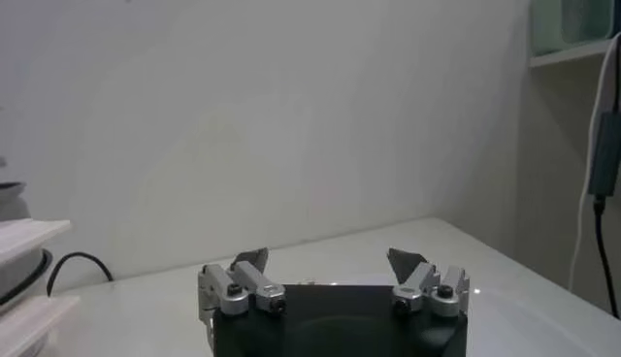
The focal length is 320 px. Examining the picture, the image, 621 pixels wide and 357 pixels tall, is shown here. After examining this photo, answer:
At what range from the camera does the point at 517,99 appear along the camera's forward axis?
1.998ft

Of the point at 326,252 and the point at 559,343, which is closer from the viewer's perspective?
the point at 559,343

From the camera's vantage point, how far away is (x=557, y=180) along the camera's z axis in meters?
0.663

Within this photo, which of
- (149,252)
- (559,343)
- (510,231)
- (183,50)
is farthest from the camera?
(510,231)

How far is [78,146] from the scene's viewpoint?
52.5 centimetres

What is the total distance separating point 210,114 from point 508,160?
581 mm

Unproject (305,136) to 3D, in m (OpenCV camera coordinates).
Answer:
(-0.016, -0.077, 0.561)

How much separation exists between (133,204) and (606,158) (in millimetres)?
735

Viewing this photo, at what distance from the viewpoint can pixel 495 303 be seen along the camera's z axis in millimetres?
366

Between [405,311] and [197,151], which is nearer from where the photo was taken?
[405,311]

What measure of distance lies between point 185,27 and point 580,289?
89.1cm

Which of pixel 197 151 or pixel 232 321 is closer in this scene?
pixel 232 321

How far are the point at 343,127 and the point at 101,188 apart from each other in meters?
0.431

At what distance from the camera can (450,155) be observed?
61.4 centimetres

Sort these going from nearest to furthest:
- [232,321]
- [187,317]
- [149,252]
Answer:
1. [232,321]
2. [187,317]
3. [149,252]

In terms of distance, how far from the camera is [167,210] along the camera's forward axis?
555mm

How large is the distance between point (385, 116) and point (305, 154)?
0.531ft

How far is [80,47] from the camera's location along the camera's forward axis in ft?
1.601

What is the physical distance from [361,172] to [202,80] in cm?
31.8

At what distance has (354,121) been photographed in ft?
1.867

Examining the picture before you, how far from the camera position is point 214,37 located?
50.5 centimetres

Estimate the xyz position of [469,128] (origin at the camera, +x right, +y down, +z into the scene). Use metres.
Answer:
(0.297, -0.099, 0.607)

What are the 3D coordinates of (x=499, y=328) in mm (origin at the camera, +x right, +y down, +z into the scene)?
(193, 155, 329)
